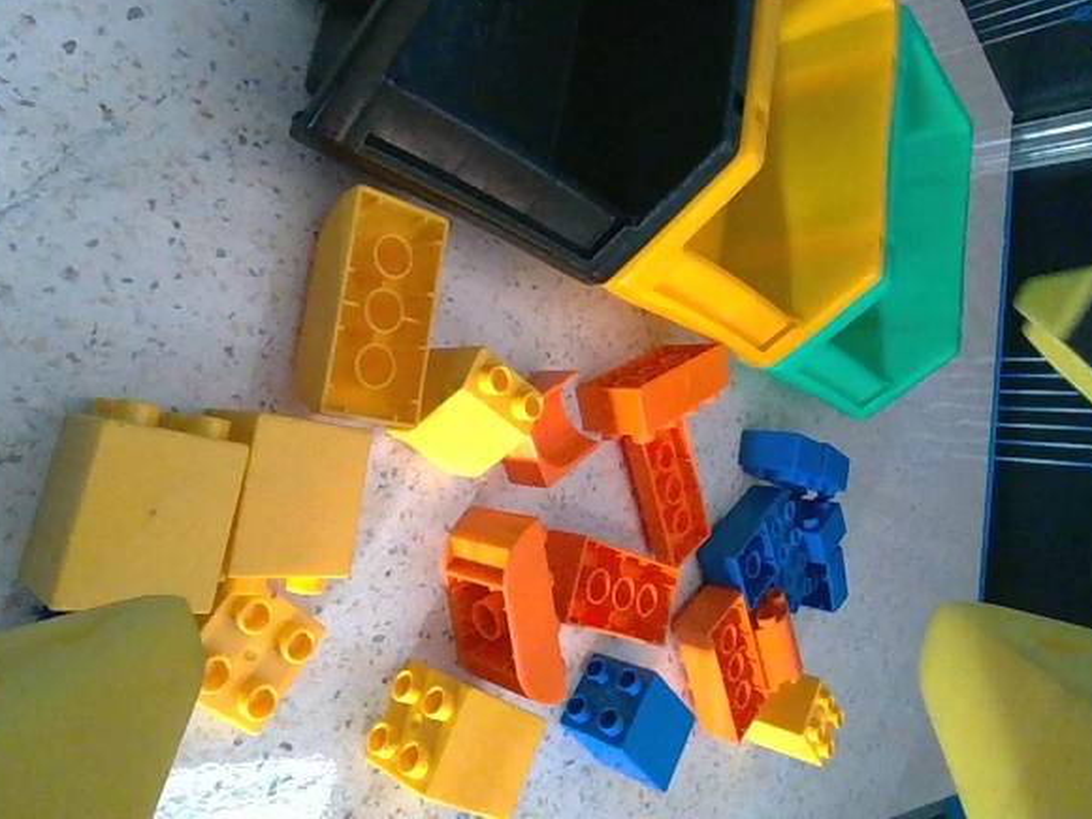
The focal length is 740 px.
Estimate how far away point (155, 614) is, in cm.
8.4
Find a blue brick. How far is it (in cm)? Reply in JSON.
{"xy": [626, 714], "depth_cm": 27.2}
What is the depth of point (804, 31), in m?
0.360
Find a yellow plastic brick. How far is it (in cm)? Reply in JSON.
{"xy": [458, 744], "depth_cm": 21.1}
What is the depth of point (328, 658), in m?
0.216
